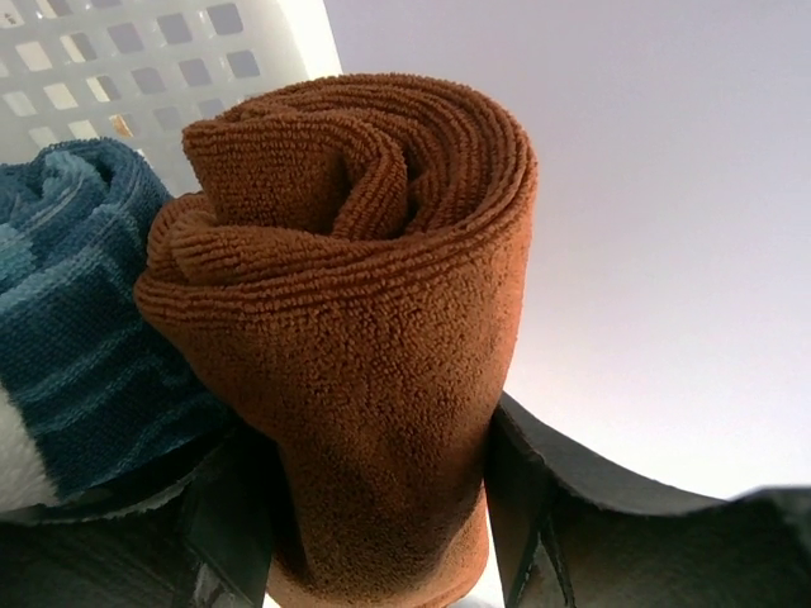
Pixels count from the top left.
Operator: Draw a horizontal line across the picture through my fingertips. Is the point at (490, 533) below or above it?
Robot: Below.
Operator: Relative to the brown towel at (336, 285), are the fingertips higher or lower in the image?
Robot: Lower.
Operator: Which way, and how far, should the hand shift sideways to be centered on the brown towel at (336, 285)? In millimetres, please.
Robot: Left 4 mm.
